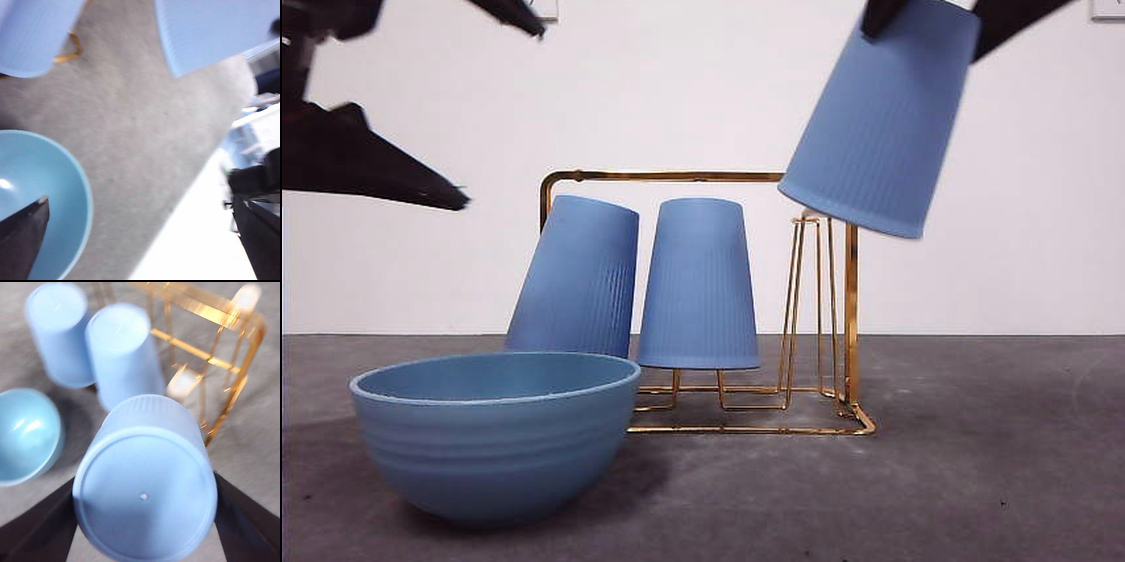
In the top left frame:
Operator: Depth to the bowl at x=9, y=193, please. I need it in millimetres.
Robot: 234mm.
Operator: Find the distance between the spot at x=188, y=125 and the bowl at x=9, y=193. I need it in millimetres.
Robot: 342mm.
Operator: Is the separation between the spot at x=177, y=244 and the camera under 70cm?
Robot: Yes.
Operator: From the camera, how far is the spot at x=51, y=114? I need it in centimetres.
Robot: 29.7cm.
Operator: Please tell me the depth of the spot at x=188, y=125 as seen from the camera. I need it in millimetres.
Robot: 496mm.
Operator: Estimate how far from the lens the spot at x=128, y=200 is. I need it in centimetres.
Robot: 34.1cm.
